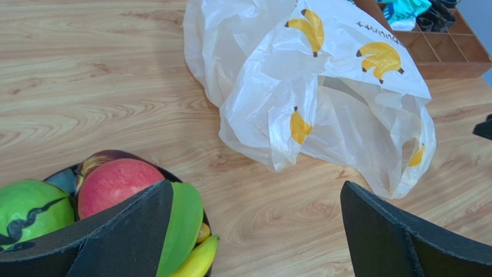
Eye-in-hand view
For alignment with the red apple, what lateral step should the arm take?
Looks like 112 millimetres to the left.
Going 40 millimetres along the direction the fingers point: short of the red apple still? (Y/N)
Y
whats the distance gripper tips -> the green fruit at (27,209)
Estimated at 239 millimetres.
